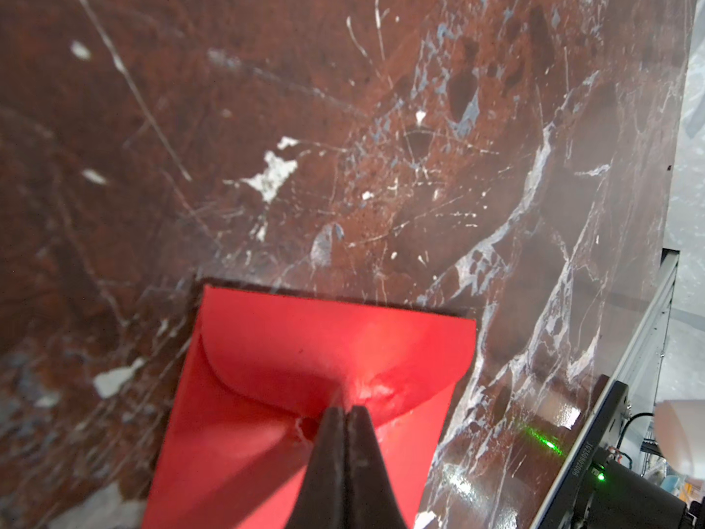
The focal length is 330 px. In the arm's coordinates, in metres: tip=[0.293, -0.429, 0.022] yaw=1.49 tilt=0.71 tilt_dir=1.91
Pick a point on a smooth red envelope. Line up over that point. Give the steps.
Smooth red envelope: at (311, 341)
Spot straight below the gripper: (331, 408)
Error right in the image: about -0.009 m
Error up in the image: about 0.025 m
Image right, in the arm's axes = (cos(yaw), sin(yaw)) = (cos(1.49), sin(1.49)) = (0.081, 0.997)
Image up, in the arm's axes = (-sin(yaw), cos(yaw)) = (-0.997, 0.081)
Move = error right * image right + error up * image up = -0.009 * (0.081, 0.997) + 0.025 * (-0.997, 0.081) = (-0.026, -0.007) m
Target = tip + move = (0.293, -0.429) + (-0.026, -0.007) = (0.267, -0.436) m
Length of the move = sqrt((-0.026)^2 + (-0.007)^2) = 0.027 m
Already lined up (within 0.02 m)? 0.027 >= 0.02, so no
